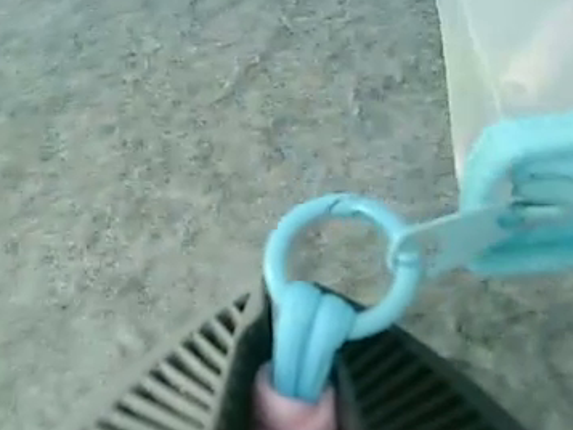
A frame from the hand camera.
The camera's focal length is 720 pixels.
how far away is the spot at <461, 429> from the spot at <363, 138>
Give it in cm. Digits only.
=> 17.1
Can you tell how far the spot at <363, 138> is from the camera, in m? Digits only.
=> 0.251
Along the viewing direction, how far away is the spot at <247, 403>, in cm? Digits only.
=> 10.7
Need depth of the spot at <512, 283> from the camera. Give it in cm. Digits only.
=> 21.0
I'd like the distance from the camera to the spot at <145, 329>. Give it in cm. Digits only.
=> 23.0
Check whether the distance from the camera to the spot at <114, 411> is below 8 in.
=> yes
